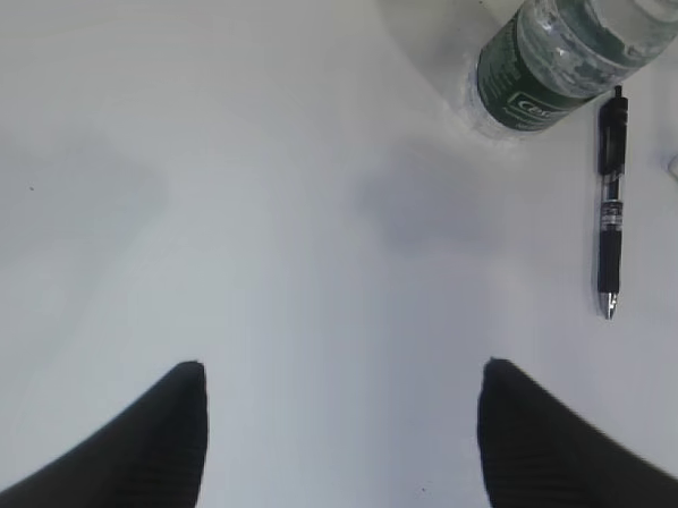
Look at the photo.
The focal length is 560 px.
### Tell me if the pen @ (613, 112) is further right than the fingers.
Yes

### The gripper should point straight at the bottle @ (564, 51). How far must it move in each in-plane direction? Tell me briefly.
Shift it 9.8 centimeters right and 6.7 centimeters up.

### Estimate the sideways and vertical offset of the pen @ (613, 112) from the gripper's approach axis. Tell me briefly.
Move the gripper 17.1 centimeters right and 2.9 centimeters up.

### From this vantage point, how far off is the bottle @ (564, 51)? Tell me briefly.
About 24.8 centimeters.

